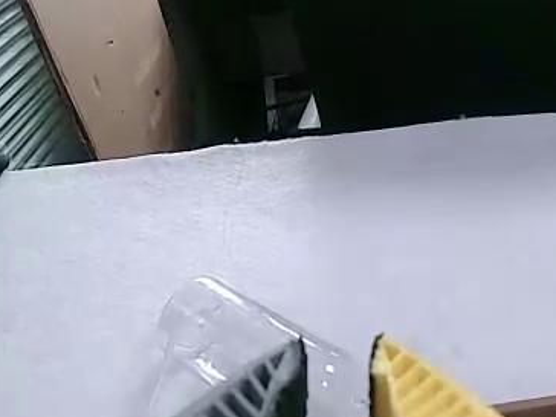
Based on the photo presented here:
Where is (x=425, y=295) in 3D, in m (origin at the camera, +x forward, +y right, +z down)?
(0.322, 0.070, 0.042)

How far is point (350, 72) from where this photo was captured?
0.561 meters

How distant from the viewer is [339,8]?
517mm

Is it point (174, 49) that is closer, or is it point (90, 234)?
point (90, 234)

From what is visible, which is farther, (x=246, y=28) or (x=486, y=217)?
(x=246, y=28)

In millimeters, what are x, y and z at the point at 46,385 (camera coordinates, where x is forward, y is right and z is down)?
(322, -103, 80)

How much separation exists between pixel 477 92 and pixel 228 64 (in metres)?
1.042

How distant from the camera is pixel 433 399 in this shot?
113mm

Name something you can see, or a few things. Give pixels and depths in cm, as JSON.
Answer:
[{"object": "bottle", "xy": [213, 329], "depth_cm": 33.1}]

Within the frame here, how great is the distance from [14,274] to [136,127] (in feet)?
2.270

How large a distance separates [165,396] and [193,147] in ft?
3.269

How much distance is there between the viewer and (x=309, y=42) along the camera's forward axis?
54.6 centimetres

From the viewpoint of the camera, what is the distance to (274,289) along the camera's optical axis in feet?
1.135

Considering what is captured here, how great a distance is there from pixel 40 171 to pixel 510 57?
0.354 metres

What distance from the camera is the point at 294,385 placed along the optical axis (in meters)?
0.117

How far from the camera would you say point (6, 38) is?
980mm

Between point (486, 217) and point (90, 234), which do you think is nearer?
point (486, 217)

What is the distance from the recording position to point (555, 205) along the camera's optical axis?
1.178 feet
